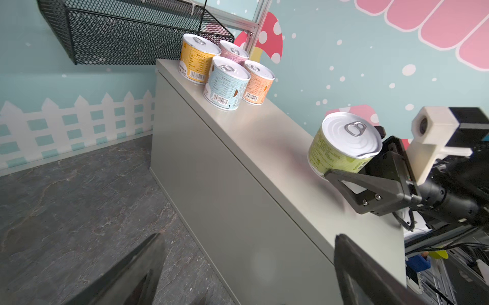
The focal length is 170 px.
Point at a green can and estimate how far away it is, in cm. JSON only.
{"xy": [341, 147], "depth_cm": 21.0}
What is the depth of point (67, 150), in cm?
51.7
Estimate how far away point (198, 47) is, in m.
0.315
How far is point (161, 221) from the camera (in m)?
0.477
